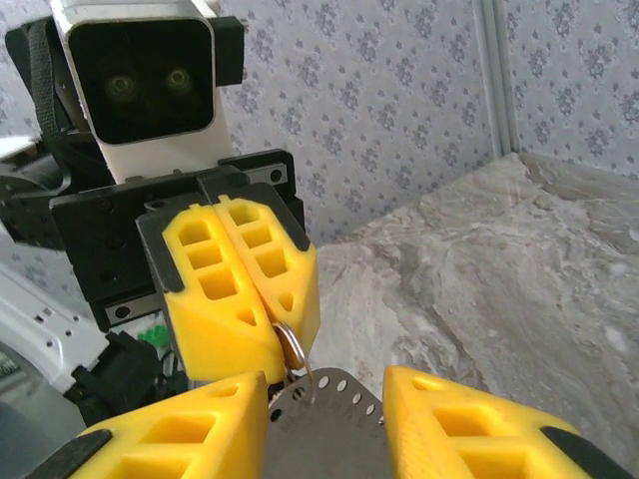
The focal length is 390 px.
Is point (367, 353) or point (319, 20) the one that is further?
point (319, 20)

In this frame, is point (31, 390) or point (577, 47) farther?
point (31, 390)

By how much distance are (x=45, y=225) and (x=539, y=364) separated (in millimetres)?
442

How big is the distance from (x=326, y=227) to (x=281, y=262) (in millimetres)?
664

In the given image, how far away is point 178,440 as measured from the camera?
7.3 cm

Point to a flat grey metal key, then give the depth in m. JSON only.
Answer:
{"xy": [334, 429], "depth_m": 0.112}

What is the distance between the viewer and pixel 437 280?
0.549 meters

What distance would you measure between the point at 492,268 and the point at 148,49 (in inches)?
20.02

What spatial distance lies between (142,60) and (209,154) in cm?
4.9

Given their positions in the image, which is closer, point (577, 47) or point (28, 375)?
point (577, 47)

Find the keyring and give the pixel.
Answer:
(292, 347)

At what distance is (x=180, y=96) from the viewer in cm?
13.9

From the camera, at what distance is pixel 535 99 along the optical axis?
0.726m

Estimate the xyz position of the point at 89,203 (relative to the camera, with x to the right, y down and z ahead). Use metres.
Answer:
(-0.083, -0.013, 0.138)

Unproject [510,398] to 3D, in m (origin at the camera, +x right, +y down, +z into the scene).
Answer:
(0.183, 0.153, 0.372)

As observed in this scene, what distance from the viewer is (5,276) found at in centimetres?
37.9

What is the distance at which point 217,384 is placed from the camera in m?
0.082

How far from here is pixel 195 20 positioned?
123 millimetres

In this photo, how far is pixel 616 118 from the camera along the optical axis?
59.6cm
